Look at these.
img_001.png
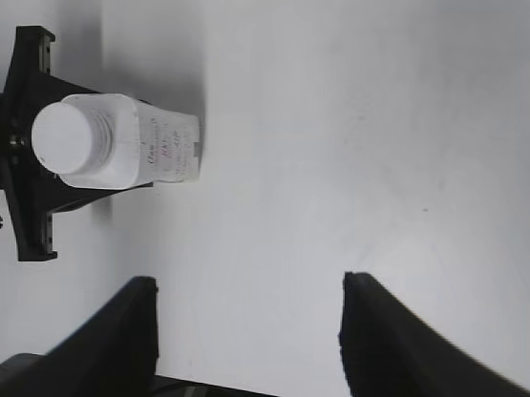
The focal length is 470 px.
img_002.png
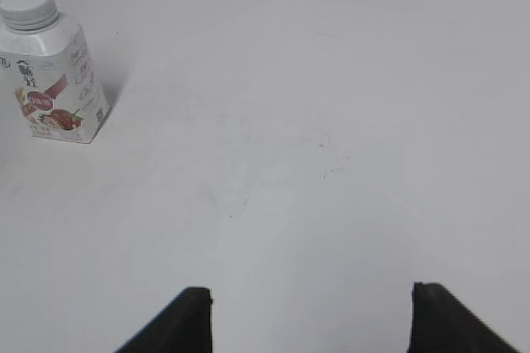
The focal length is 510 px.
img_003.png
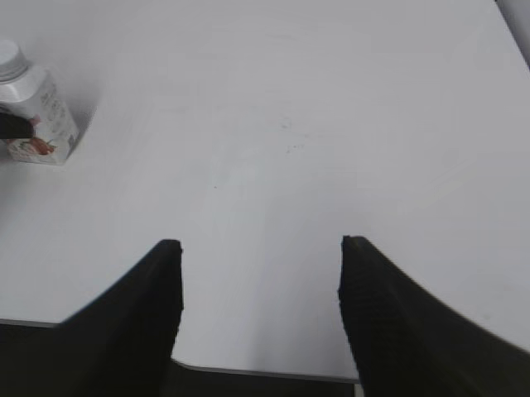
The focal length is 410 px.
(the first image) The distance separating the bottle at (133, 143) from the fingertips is 196 millimeters.
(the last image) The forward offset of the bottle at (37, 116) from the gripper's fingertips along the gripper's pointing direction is 292 millimeters.
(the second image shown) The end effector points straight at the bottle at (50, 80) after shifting 200 millimeters to the left and 5 millimeters up.
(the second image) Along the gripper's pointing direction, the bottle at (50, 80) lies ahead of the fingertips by 315 millimeters.
